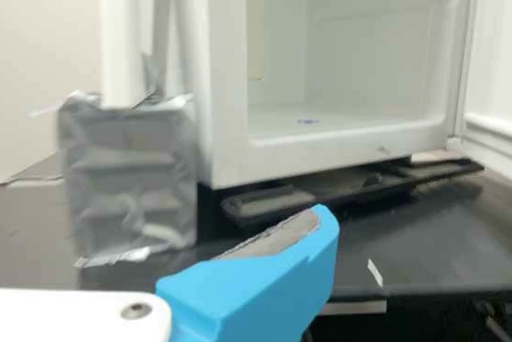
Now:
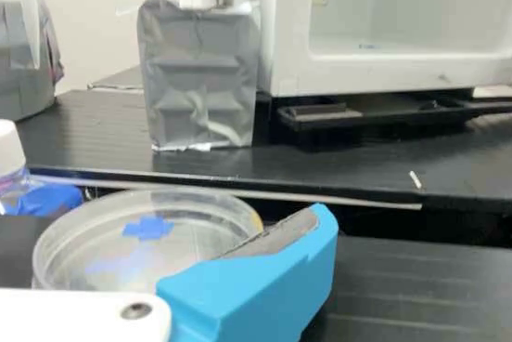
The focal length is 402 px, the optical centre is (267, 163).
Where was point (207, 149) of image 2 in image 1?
[143, 258]
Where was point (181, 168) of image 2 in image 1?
[113, 288]
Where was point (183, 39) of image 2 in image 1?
[109, 140]
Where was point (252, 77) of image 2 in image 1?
[191, 172]
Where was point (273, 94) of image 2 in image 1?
[214, 185]
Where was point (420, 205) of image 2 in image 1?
[385, 304]
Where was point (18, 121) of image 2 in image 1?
out of view
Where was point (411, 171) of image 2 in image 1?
[368, 260]
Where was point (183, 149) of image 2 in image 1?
[114, 262]
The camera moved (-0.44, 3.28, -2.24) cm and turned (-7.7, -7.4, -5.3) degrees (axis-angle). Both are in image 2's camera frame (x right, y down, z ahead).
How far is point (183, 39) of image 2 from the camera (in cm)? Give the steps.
In image 1: (109, 140)
Lens distortion: small
With the camera's turn undone = (109, 140) rotated by (7.7, 7.4, 5.3) degrees = (169, 75)
Shift in y = 75 - 39 = 36 px
Pixels from centre = 75 - 163 = -88 px
Depth = (focal length * move down - pixels from centre * move ahead) / shift = (402 * 3.28 - (-88) * (-2.24)) / 36 = (1318.56 - 197.12) / 36 = 1121.44 / 36 = 31.2 cm
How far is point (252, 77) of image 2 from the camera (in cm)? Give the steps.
In image 1: (191, 172)
Lens distortion: small
With the camera's turn undone = (191, 172) rotated by (7.7, 7.4, 5.3) degrees = (245, 113)
Shift in y = 113 - 77 = 36 px
Pixels from centre = 113 - 163 = -50 px
Depth = (focal length * move down - pixels from centre * move ahead) / shift = (402 * 3.28 - (-50) * (-2.24)) / 36 = (1318.56 - 112) / 36 = 1206.56 / 36 = 33.5 cm
